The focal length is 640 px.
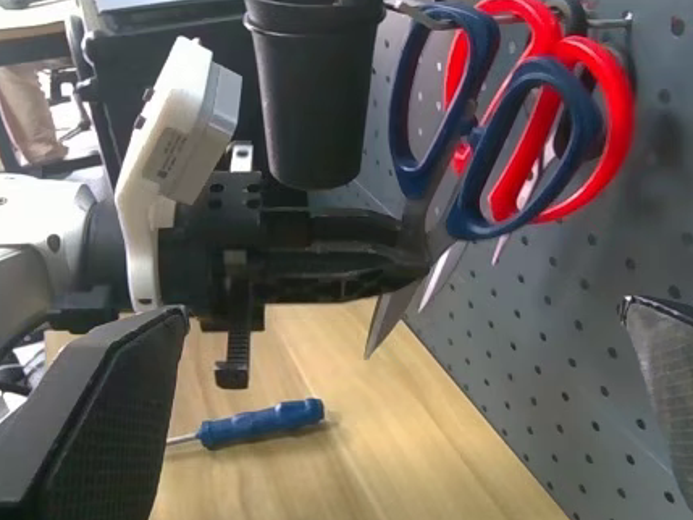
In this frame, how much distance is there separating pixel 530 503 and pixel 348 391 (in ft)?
0.484

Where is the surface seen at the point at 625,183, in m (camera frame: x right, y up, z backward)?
(0.117, 0.032, -0.266)

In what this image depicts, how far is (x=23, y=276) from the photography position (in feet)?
0.856

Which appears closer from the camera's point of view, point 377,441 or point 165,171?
point 165,171

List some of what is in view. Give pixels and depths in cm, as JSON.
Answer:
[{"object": "blue screwdriver", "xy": [260, 423], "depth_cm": 42.2}]

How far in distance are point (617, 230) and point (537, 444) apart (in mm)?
178

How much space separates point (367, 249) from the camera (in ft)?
0.957

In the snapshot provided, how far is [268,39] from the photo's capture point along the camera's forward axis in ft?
1.179

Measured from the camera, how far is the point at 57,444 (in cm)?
6.5

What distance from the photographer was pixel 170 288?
26.3 cm

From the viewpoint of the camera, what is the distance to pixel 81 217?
272 mm

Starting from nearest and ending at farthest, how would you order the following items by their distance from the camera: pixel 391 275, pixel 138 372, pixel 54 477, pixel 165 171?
pixel 54 477 → pixel 138 372 → pixel 165 171 → pixel 391 275

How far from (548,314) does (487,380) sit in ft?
0.348

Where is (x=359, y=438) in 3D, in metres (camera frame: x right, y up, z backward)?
(0.009, -0.118, -0.418)

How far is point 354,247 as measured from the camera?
0.952 ft

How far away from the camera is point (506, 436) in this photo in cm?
43.4

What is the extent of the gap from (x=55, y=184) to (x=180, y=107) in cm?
11.1

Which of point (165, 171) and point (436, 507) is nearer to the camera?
point (165, 171)
